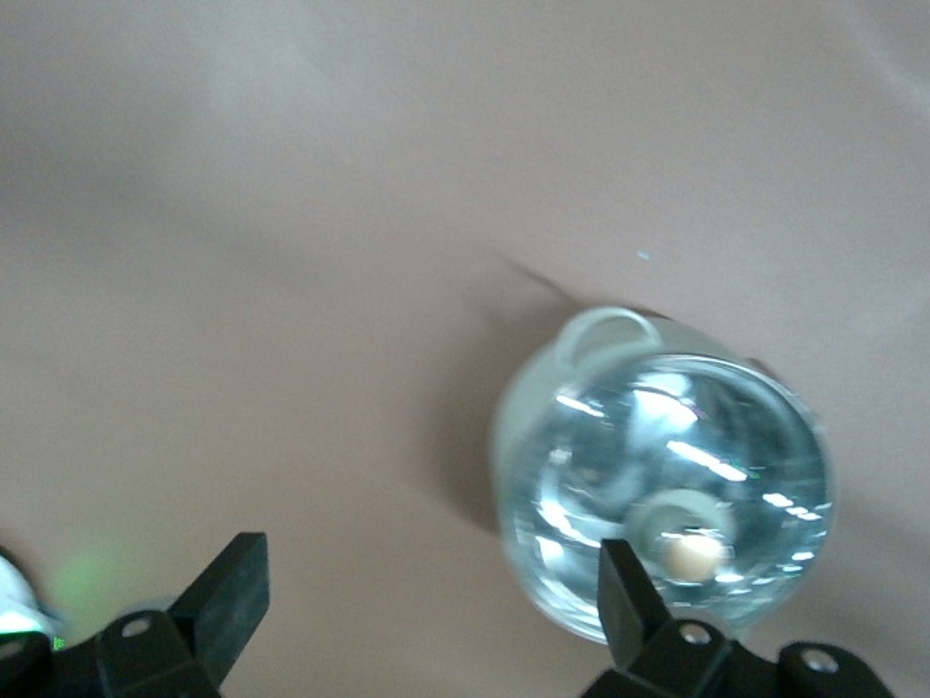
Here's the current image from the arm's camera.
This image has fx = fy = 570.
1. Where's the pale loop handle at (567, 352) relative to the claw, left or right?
Easy: right.
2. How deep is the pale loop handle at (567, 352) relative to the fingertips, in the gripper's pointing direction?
About 28.7 cm along the axis.
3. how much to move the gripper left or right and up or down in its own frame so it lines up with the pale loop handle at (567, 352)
You'd move 8.7 cm to the right and 3.9 cm up.
